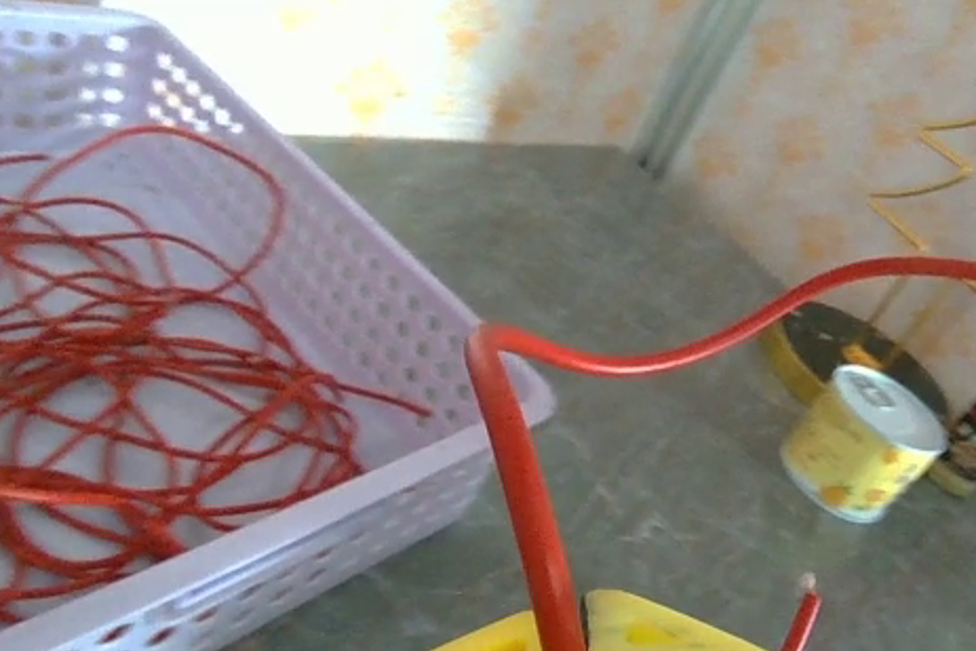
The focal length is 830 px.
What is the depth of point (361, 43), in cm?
58.3
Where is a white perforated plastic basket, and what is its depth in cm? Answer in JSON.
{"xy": [13, 76], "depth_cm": 41.6}
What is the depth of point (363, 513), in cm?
26.1
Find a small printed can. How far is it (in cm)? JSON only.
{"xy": [867, 439], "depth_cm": 47.1}
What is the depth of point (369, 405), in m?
0.39
